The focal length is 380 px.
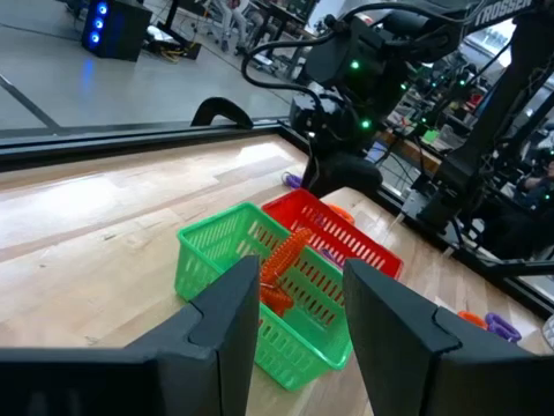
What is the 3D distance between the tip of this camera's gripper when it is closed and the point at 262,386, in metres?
0.197

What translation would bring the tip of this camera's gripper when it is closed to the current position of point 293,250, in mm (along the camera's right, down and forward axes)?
(5, 17, 221)

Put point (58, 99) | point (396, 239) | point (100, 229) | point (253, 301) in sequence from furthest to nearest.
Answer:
1. point (58, 99)
2. point (396, 239)
3. point (100, 229)
4. point (253, 301)

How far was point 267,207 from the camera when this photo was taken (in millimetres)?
381

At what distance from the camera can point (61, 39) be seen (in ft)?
9.664

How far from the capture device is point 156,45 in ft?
11.702

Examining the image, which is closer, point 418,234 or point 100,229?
point 100,229

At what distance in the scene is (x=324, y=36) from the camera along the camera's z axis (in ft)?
1.332

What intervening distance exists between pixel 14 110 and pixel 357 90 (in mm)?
2089

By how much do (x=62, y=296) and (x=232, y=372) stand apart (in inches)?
9.32

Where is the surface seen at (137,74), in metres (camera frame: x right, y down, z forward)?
(-1.145, -1.098, 3.069)

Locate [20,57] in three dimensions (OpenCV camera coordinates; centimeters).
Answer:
(-162.8, -95.5, 234.7)

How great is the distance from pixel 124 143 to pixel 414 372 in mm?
439

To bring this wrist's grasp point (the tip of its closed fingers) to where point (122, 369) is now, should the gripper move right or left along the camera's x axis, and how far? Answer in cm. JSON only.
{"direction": "left", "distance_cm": 2.4}

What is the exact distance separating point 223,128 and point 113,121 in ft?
6.002

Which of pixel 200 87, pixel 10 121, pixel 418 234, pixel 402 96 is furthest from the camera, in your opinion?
pixel 200 87

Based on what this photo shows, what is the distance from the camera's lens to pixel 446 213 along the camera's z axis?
0.707m

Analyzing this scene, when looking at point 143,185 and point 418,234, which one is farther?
point 418,234

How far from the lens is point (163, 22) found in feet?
12.141

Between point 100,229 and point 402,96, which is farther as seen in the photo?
point 402,96

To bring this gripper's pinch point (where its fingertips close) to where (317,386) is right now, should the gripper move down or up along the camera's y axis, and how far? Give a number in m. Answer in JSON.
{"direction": "down", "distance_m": 0.123}

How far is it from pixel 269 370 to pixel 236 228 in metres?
0.135

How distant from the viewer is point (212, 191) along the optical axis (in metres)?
0.476

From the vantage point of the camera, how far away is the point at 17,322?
22.4 cm

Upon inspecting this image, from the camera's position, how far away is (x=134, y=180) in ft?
1.344

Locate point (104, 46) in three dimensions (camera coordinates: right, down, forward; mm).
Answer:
(-1348, -1258, 2905)

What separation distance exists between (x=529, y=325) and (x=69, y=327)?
0.683m
